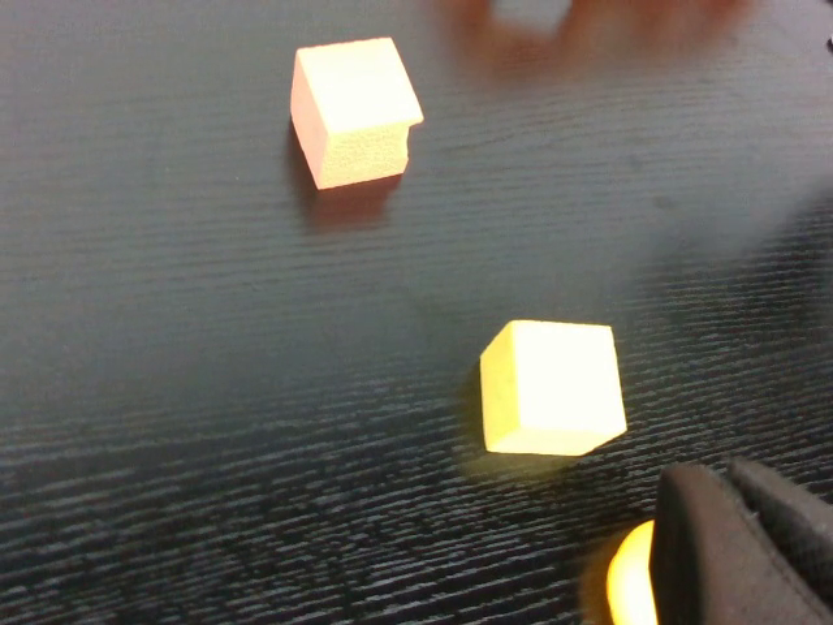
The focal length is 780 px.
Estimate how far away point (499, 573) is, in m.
0.263
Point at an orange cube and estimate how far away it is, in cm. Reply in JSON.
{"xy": [354, 107], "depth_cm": 28.6}
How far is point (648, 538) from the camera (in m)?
0.269
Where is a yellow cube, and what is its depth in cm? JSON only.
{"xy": [548, 371], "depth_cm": 25.8}
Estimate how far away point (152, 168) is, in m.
0.301
